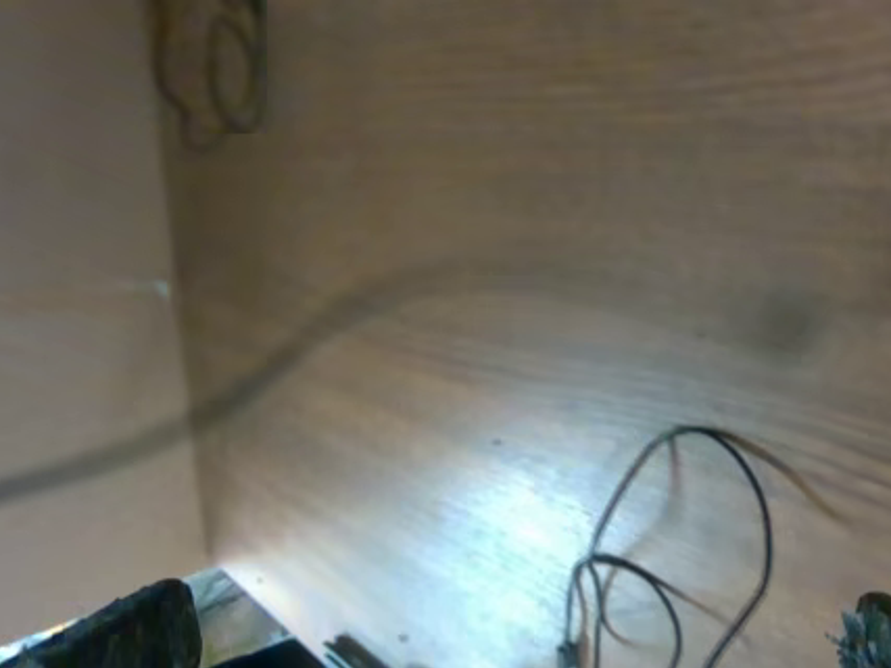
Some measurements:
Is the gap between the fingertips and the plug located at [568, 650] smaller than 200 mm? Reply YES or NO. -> NO
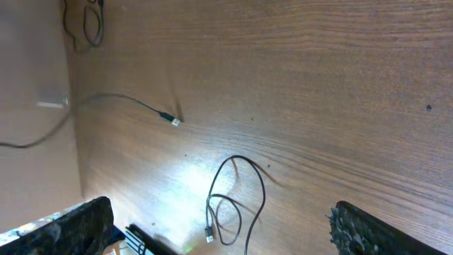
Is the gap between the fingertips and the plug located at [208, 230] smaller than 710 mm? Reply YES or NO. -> YES
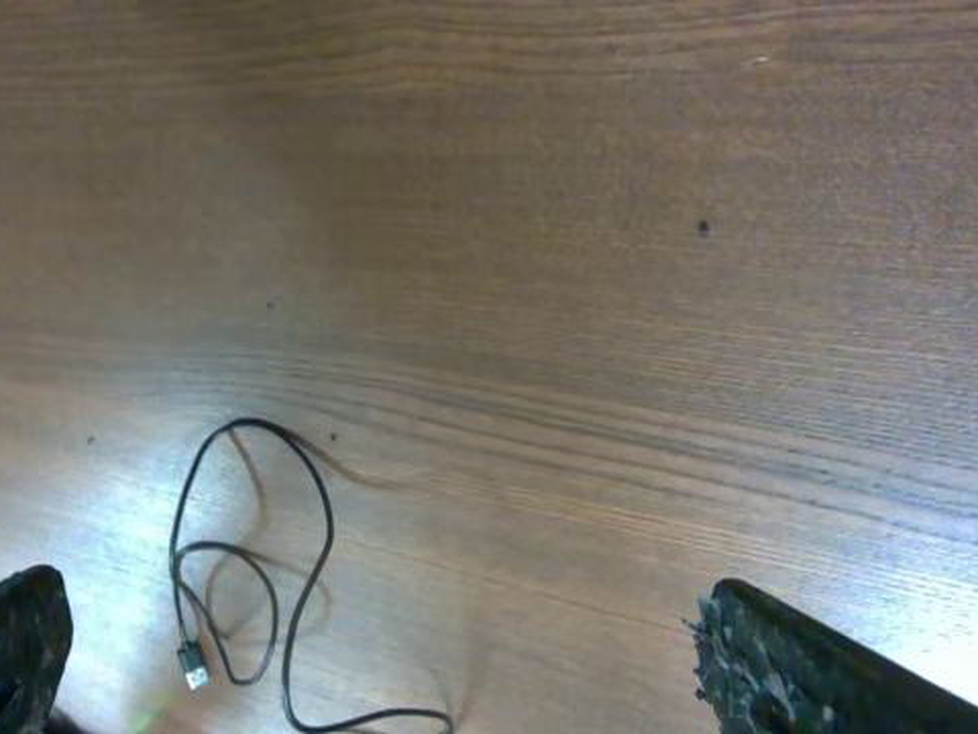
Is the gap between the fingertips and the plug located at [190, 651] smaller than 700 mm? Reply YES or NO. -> YES
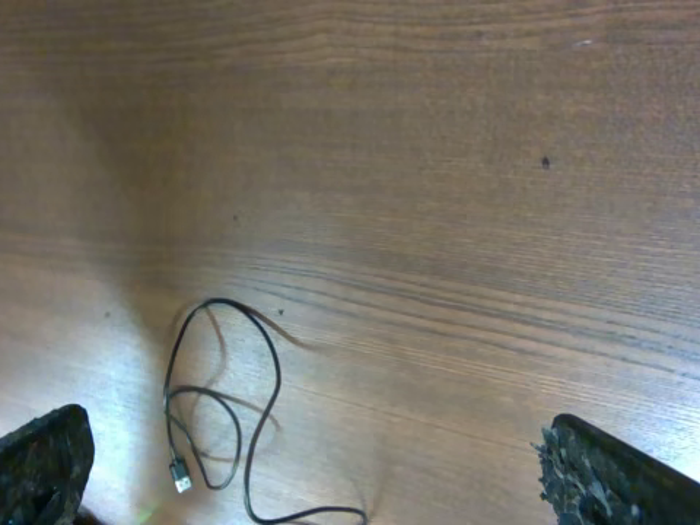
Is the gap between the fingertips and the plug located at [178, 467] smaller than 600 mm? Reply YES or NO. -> YES
